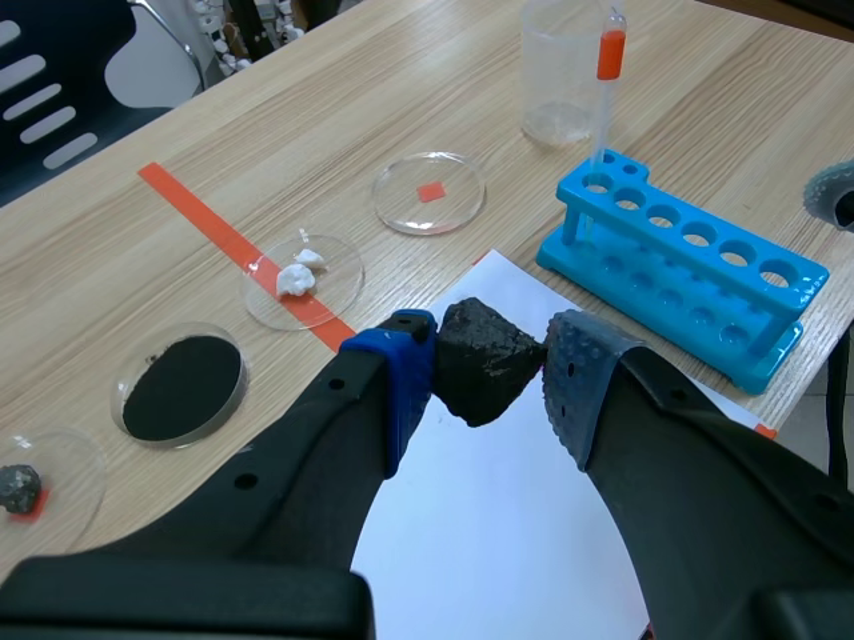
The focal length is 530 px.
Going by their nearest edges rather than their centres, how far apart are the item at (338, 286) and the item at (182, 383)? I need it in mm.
22

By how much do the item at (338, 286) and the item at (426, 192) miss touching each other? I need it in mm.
35

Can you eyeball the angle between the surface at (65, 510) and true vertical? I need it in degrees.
89

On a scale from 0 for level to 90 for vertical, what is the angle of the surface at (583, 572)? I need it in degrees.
1

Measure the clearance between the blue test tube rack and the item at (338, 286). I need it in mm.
125

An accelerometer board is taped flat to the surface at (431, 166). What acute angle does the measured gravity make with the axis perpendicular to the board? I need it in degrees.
0

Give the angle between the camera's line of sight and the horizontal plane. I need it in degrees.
55

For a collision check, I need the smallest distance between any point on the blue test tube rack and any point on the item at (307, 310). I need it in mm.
137

